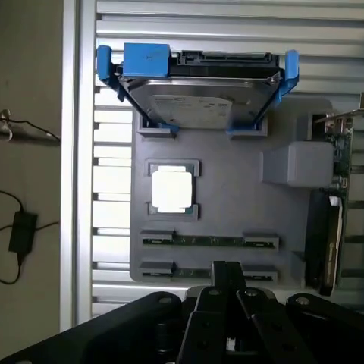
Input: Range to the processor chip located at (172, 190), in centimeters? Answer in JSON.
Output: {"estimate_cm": 31.5}
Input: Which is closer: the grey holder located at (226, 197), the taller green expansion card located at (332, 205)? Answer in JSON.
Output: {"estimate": "taller green expansion card"}
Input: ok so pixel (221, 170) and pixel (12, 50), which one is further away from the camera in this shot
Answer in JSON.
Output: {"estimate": "pixel (12, 50)"}
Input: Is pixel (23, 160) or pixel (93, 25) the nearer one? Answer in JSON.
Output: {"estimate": "pixel (93, 25)"}
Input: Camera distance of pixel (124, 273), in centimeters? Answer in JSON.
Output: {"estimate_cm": 34.5}
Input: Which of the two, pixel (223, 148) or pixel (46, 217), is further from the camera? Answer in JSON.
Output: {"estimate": "pixel (46, 217)"}
